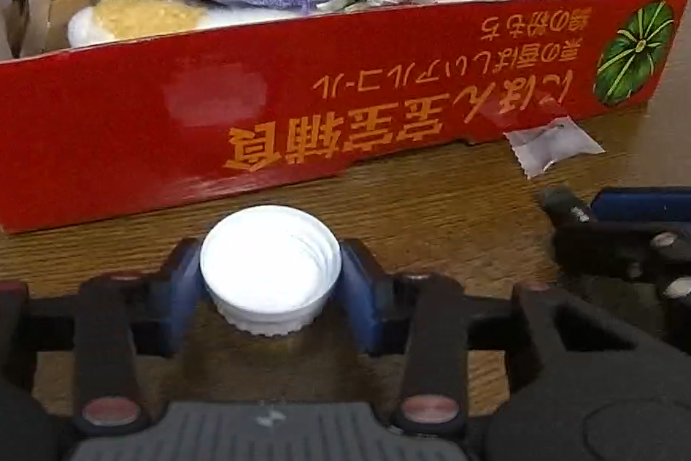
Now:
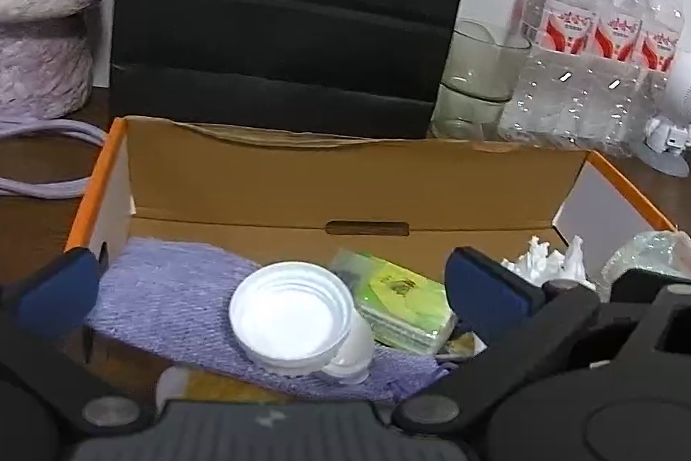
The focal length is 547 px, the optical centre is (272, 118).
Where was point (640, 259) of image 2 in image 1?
out of view
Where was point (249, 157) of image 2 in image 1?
out of view
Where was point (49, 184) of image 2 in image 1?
out of view
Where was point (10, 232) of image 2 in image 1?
out of view
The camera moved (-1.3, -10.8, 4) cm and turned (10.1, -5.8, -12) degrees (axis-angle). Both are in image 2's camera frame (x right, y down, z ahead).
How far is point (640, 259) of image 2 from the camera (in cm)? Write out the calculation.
Match in image 1: out of view, so can't triangulate
Estimated depth ≈ 24.7 cm
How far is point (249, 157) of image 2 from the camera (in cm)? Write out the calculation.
Match in image 1: out of view, so can't triangulate
Estimated depth ≈ 33.1 cm
